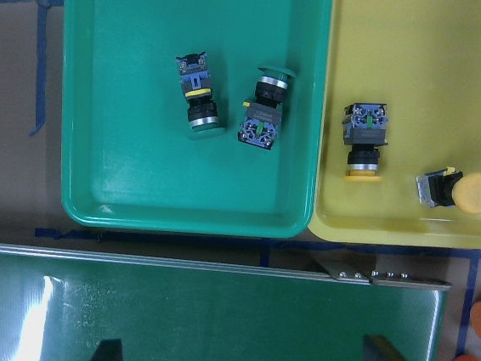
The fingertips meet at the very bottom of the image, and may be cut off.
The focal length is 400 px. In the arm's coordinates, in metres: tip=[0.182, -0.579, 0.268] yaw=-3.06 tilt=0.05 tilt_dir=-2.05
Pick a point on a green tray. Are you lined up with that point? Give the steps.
Green tray: at (138, 172)
Going straight down, the gripper lands at: (216, 239)
Offset right in the image ≈ -0.081 m
Offset up in the image ≈ 0.075 m
Image right, in the arm's axes = (cos(yaw), sin(yaw)) = (cos(-3.06), sin(-3.06)) = (-0.997, -0.082)
Image up, in the arm's axes = (-sin(yaw), cos(yaw)) = (0.082, -0.997)
Move = offset right * image right + offset up * image up = -0.081 * (-0.997, -0.082) + 0.075 * (0.082, -0.997) = (0.087, -0.068) m
New position = tip + move = (0.182, -0.579) + (0.087, -0.068) = (0.269, -0.647) m
Length of the move = sqrt(0.087^2 + (-0.068)^2) = 0.110 m
Lined up (within 0.02 m)? 0.110 >= 0.02, so no
